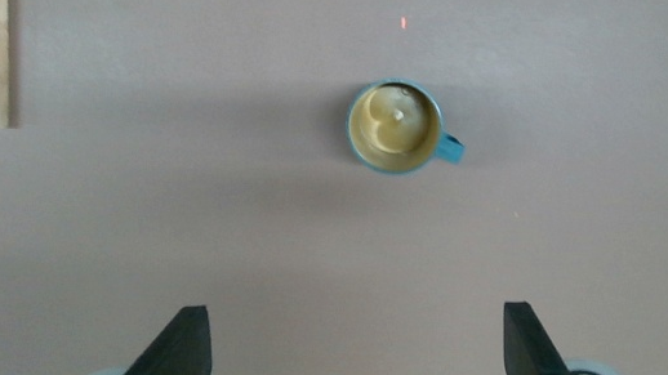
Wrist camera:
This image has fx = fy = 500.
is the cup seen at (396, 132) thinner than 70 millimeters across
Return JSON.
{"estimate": false}
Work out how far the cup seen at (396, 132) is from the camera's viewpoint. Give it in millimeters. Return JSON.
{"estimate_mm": 509}
